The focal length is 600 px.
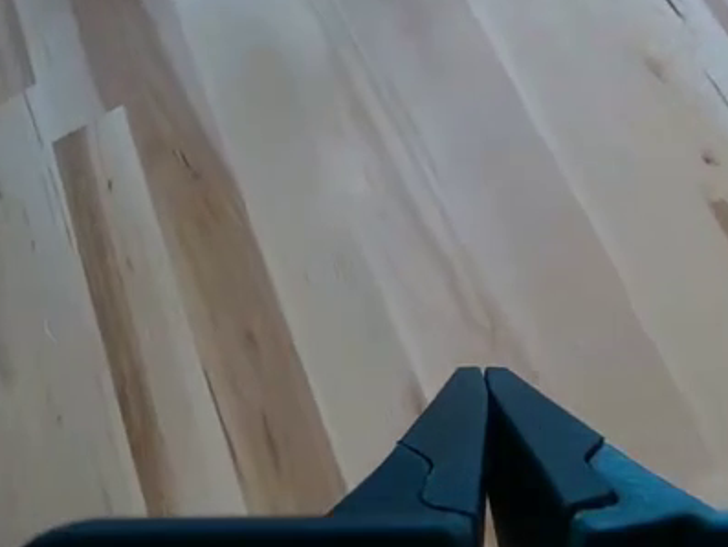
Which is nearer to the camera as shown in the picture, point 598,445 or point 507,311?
point 598,445

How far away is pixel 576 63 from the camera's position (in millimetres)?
254

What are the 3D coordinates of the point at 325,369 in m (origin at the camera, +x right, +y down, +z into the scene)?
(-0.015, 0.041, 0.255)

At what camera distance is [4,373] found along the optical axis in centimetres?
30.6

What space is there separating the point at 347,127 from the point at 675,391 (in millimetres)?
181

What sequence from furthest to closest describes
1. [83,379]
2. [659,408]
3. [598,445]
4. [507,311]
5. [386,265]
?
1. [83,379]
2. [386,265]
3. [507,311]
4. [659,408]
5. [598,445]

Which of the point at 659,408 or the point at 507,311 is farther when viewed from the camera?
the point at 507,311

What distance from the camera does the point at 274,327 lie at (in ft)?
0.88

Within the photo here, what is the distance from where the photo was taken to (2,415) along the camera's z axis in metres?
0.30

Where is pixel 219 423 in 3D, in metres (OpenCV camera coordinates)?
(-0.062, 0.065, 0.264)

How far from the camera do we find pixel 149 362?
0.927ft

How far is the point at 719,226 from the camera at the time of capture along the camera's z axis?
0.22 meters

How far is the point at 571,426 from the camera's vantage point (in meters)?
0.08

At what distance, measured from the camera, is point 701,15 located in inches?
9.49

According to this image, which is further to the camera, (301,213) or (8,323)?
(8,323)

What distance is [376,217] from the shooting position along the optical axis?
26.5 centimetres

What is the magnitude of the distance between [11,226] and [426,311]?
225 millimetres

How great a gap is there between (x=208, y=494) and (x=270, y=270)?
9.9 centimetres

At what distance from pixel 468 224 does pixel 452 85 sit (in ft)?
0.22

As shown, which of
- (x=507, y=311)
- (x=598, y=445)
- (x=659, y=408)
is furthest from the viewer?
(x=507, y=311)

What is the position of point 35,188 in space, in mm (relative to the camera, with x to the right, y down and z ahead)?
(-168, -44, 330)

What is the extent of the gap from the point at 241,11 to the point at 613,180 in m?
0.21

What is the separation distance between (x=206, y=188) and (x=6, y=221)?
0.12 m
